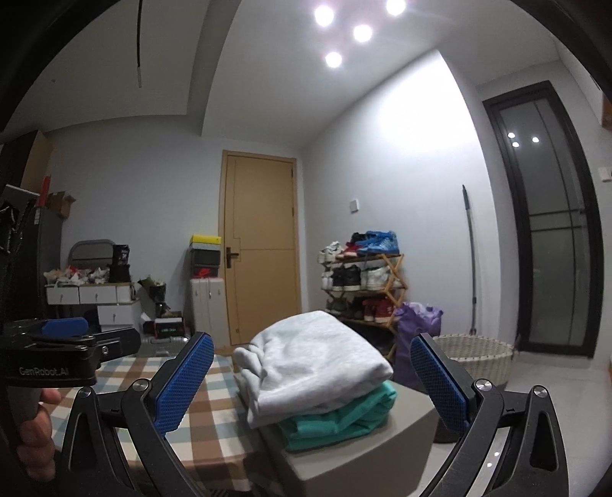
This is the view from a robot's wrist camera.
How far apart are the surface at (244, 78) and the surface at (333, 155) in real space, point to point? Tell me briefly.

The distance is about 1.13 metres.

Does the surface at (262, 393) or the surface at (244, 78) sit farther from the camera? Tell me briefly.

The surface at (244, 78) is the more distant one.

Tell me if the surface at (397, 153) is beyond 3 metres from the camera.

no

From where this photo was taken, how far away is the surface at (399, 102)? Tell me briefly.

1.31 metres, roughly.

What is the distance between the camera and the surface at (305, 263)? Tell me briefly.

Roughly 2.65 metres.

